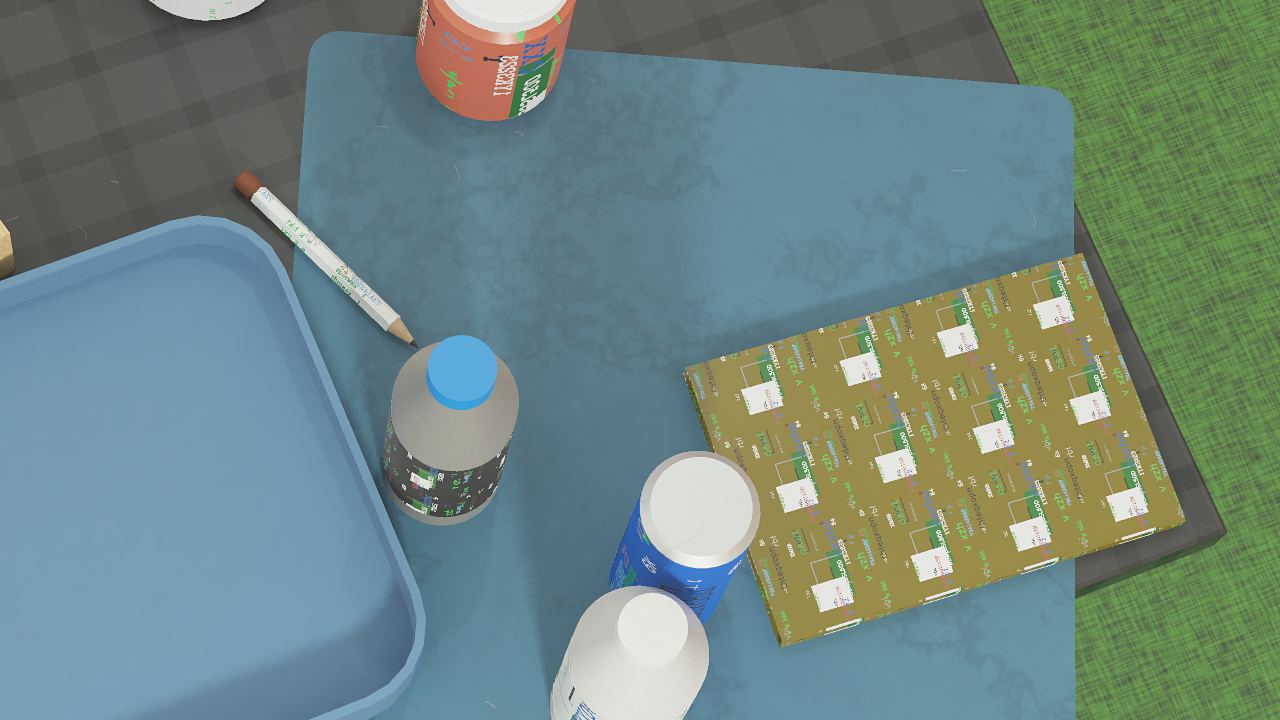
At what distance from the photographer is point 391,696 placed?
1603 millimetres

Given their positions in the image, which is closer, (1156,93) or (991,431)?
(991,431)

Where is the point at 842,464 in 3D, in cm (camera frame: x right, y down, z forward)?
(9.6, 5.0, 167.5)

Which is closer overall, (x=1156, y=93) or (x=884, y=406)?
(x=884, y=406)

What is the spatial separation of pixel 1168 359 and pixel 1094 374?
0.830 metres

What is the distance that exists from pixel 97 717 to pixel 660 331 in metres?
0.325

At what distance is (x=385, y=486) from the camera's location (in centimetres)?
165.4

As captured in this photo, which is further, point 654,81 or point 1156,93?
point 1156,93

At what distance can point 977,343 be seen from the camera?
5.583ft

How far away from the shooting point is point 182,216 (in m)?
1.686

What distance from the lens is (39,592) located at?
1.618 meters

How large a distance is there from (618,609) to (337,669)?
0.171 m

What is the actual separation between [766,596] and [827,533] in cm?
4.3

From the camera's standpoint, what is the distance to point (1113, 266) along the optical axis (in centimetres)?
253.6

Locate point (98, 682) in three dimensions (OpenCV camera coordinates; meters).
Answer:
(-0.247, 0.147, 1.608)

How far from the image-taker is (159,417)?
1651mm

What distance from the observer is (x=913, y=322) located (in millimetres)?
1701

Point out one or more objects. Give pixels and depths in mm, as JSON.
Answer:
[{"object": "bottle", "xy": [632, 659], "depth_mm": 1492}, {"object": "can", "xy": [689, 530], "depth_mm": 1526}]
